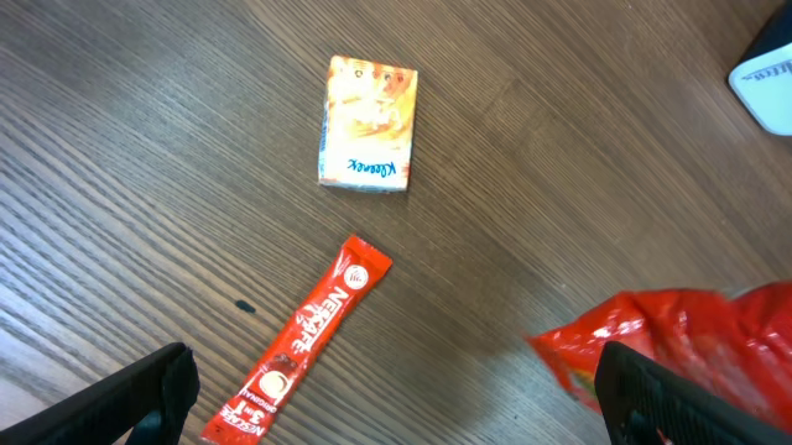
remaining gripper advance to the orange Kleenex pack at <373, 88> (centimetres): 17.7
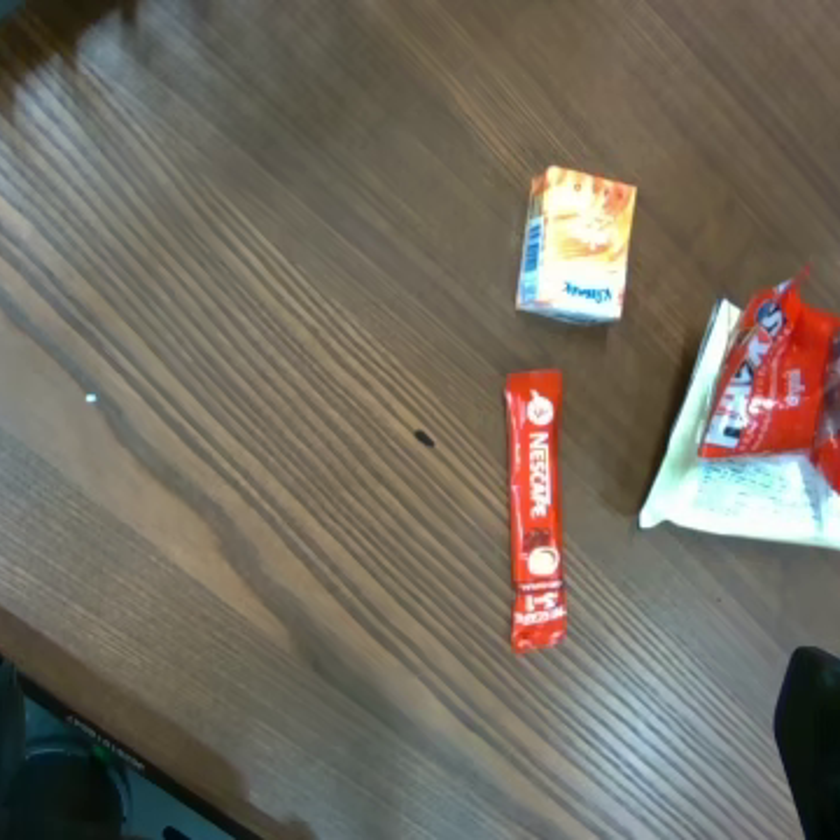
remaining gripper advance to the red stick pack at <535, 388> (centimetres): 30.9
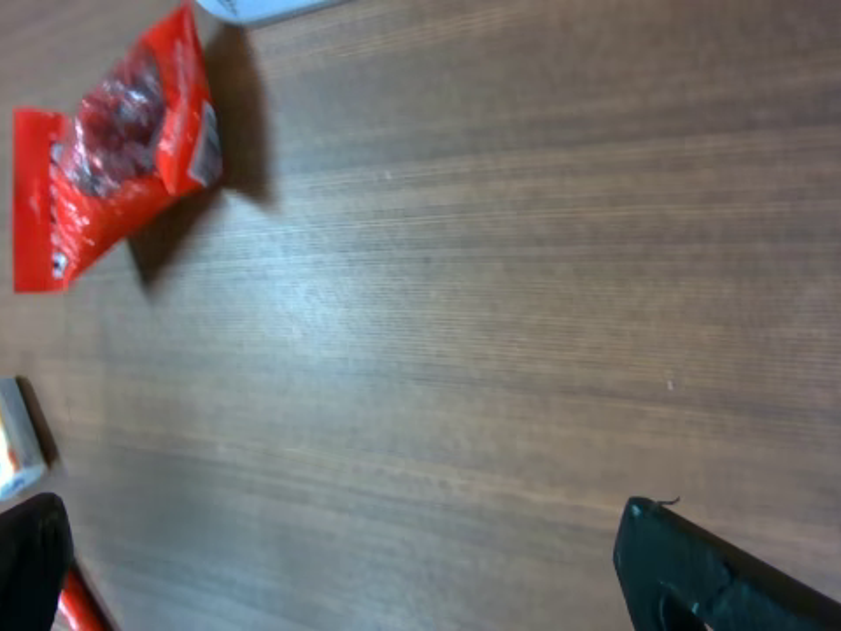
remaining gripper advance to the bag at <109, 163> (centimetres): 22.6
